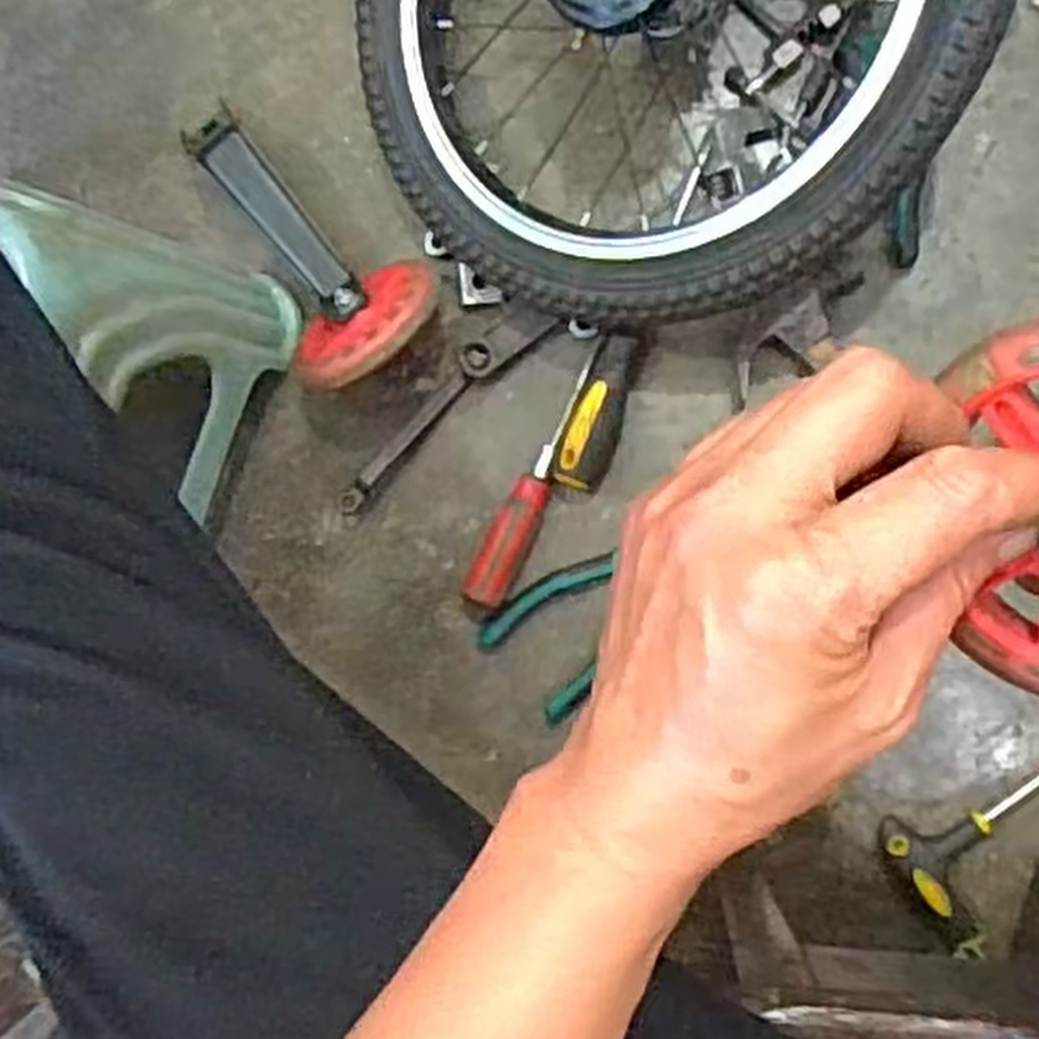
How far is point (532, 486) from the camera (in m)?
0.69
